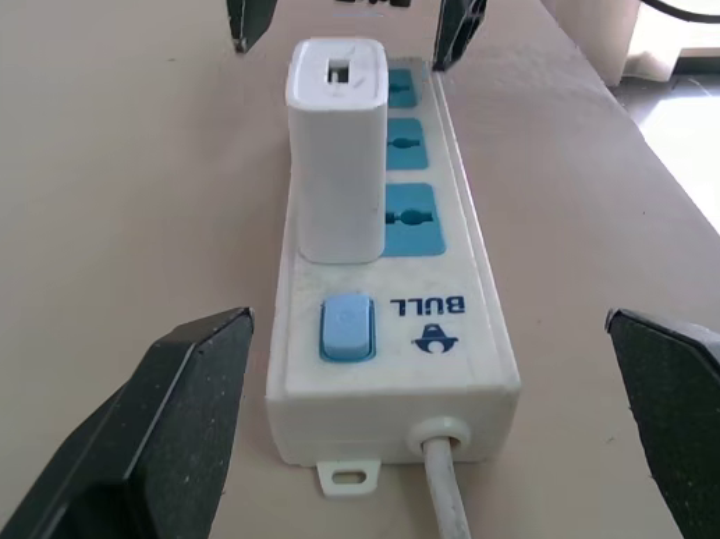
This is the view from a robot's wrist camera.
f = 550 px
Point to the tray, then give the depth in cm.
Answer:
I can't spot any tray.
